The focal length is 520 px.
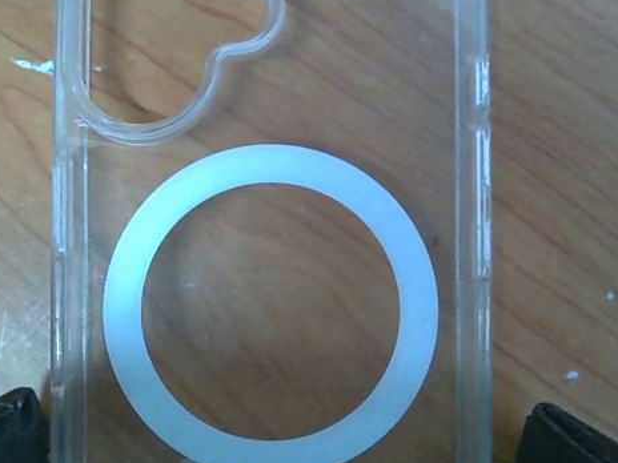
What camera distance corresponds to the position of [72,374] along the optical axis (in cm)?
9.5

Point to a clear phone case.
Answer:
[267,258]

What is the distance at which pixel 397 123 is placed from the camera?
0.328 ft

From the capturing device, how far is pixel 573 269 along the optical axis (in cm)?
10.1

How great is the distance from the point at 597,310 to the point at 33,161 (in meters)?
0.111

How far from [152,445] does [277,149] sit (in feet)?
0.198

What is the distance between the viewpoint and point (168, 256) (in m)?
0.097

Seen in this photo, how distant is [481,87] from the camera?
3.98 inches

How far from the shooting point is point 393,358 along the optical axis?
9.8cm

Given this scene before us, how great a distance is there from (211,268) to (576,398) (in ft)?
0.240

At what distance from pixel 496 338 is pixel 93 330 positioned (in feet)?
0.249

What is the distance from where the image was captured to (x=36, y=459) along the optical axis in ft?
0.281

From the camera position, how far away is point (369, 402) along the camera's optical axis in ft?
0.319

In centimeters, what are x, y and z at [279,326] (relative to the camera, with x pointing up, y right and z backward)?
(-1.8, -0.6, -9.8)

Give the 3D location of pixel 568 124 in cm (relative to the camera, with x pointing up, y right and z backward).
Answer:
(2.0, 4.9, -10.2)
